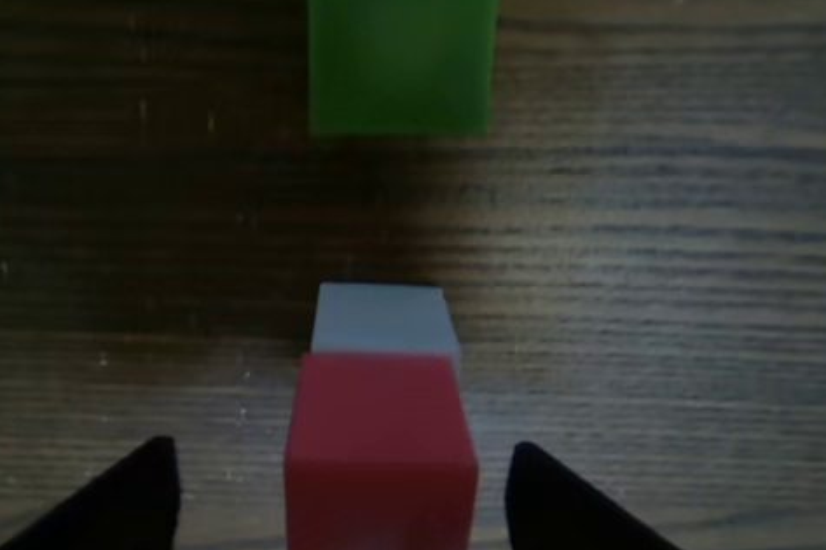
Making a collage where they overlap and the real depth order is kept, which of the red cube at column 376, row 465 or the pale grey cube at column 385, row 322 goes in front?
the red cube

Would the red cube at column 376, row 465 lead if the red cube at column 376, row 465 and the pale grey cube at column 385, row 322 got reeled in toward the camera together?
yes

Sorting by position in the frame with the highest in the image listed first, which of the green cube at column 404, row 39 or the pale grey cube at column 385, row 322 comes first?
the green cube

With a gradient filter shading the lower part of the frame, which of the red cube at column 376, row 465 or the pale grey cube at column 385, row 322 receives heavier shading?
the red cube

